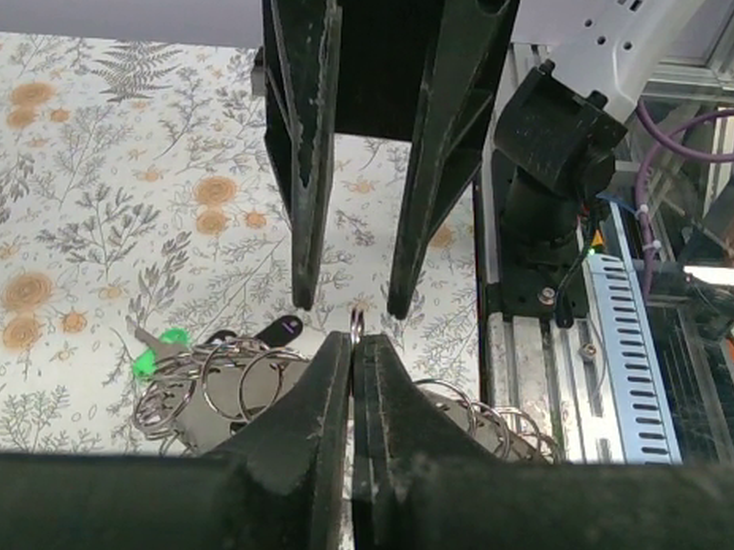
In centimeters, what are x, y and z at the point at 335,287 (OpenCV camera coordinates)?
(-2.6, 1.0, 51.2)

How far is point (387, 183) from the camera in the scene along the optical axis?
0.59 m

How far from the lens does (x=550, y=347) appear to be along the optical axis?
1.598 ft

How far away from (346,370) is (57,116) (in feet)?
2.10

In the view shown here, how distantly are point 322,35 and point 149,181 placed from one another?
478 millimetres

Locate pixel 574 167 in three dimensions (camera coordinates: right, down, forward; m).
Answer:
(0.151, -0.078, 0.447)

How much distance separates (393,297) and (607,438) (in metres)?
0.35

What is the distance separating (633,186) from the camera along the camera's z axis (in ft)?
1.99

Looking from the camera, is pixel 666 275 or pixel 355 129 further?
pixel 666 275

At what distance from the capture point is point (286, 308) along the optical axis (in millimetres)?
497

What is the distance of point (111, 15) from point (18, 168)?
28.0 centimetres

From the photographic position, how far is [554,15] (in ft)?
2.41

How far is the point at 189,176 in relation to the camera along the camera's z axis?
1.931 feet

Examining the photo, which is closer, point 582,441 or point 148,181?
point 582,441

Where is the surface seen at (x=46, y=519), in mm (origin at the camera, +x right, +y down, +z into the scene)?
(-16, 12, 31)

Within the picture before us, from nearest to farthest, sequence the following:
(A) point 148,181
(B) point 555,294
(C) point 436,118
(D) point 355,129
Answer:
(C) point 436,118 < (D) point 355,129 < (B) point 555,294 < (A) point 148,181

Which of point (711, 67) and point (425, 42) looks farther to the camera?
point (711, 67)

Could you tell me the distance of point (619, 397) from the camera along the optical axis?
0.46m

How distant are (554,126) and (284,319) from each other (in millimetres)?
249

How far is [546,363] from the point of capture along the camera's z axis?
0.48 meters

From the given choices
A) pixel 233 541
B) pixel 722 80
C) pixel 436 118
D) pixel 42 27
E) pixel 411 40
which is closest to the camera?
pixel 233 541

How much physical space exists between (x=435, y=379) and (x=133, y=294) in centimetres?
25.1

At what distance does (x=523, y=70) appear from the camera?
72.4cm
